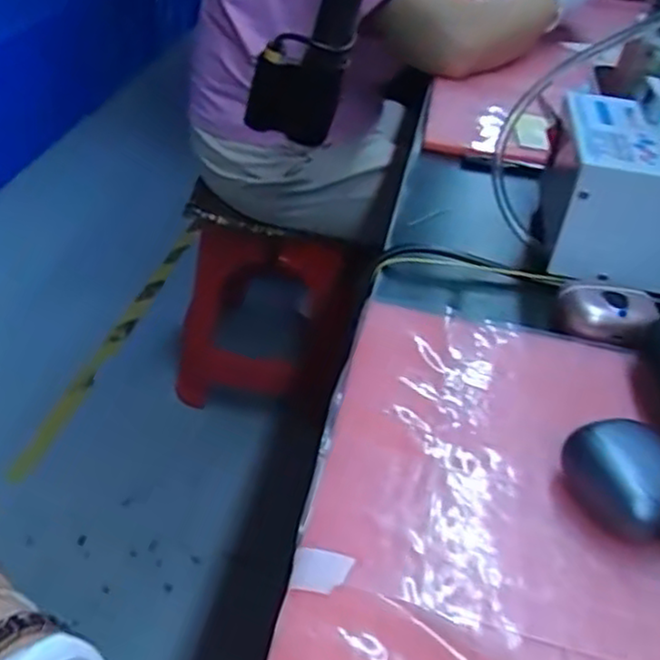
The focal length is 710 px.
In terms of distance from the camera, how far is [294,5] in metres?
0.864

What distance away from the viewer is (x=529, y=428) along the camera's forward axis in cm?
36.9

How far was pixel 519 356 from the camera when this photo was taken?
41.4cm

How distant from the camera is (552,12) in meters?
0.822

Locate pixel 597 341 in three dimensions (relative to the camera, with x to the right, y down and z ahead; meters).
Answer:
(0.160, 0.006, 0.433)

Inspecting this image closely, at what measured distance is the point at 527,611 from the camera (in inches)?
11.50

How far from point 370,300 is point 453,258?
0.082 meters

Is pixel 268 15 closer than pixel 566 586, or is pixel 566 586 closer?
pixel 566 586

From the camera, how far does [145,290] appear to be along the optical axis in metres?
1.597

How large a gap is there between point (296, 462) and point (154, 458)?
27.5 cm

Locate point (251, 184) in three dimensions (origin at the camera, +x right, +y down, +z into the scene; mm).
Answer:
(-117, -215, 1026)

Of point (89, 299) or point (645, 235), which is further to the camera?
point (89, 299)

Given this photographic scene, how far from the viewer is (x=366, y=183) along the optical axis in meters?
1.018

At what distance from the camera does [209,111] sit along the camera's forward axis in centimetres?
100.1

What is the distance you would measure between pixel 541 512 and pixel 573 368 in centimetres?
10.9

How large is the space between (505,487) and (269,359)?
1024 mm

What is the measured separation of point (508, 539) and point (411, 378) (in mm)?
104

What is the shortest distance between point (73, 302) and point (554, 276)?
55.15 inches

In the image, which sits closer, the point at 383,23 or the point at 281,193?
the point at 383,23

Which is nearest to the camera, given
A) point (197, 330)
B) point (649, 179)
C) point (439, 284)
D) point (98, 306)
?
point (649, 179)

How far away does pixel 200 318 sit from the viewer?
142.8cm

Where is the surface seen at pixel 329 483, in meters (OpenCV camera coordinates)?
(-0.001, 0.071, 0.333)

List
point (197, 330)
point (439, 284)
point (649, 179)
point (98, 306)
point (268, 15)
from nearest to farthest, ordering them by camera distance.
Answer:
point (649, 179), point (439, 284), point (268, 15), point (197, 330), point (98, 306)
